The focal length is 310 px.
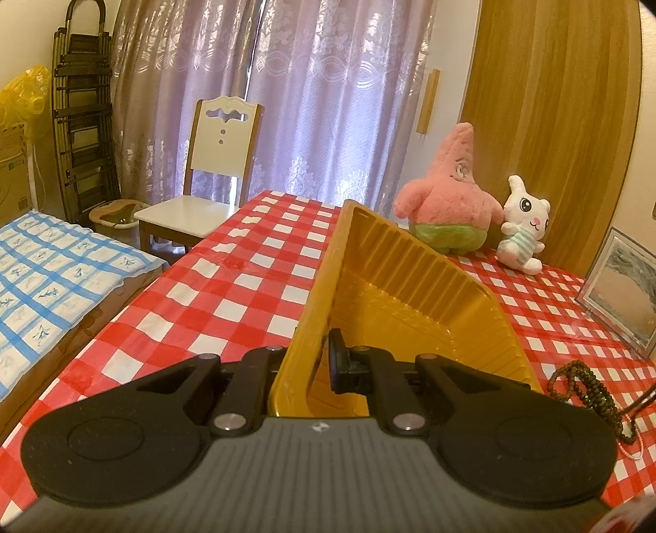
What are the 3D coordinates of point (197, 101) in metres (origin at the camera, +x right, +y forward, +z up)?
(-0.626, 1.317, 0.806)

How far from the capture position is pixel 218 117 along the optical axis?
1.342 meters

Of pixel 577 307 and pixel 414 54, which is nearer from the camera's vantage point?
pixel 577 307

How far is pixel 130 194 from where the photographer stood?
5.602ft

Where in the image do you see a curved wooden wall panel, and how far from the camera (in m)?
[553, 102], 0.453 m

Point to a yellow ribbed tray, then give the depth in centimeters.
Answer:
[414,295], 32.6 centimeters

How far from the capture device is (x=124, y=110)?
1469mm

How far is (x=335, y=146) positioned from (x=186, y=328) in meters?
1.330

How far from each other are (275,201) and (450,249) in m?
0.349

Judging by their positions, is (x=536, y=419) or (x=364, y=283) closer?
(x=536, y=419)

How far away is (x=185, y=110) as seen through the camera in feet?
4.527

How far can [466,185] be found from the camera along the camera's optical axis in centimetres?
48.5

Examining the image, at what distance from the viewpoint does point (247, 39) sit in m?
1.182

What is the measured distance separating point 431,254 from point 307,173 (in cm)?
124.2

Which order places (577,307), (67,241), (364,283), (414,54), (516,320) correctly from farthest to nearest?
1. (414,54)
2. (67,241)
3. (577,307)
4. (516,320)
5. (364,283)

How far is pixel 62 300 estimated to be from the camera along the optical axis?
21.76 inches

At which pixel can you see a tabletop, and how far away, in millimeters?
(245,287), 329 millimeters

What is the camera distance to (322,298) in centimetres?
15.2

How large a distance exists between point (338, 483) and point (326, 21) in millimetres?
1581

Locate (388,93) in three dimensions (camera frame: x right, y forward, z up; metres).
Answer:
(0.311, 1.237, 0.763)
